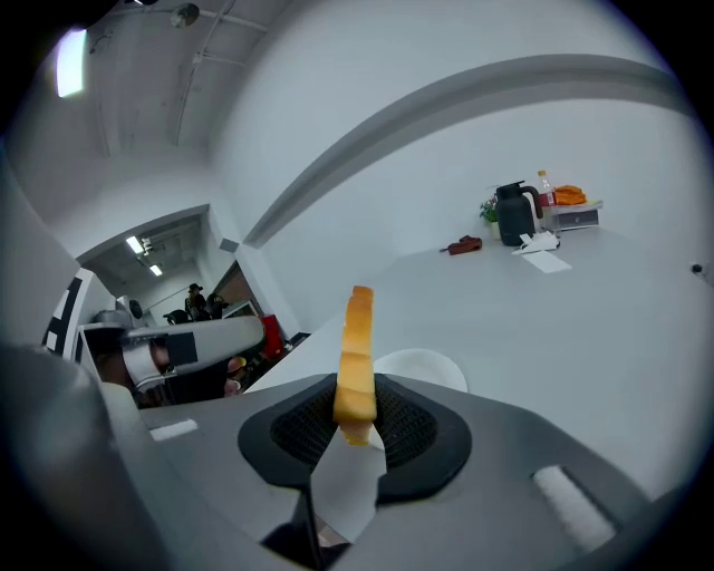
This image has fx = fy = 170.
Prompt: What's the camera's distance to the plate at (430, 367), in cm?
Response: About 21.3 centimeters

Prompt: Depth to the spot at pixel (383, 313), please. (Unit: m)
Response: About 0.427 meters

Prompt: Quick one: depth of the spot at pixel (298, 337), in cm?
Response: About 207.5 centimeters

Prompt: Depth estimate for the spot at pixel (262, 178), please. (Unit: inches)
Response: About 42.7 inches

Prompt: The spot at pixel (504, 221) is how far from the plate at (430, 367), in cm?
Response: About 57.4 centimeters

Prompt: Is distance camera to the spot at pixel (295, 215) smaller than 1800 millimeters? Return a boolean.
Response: True

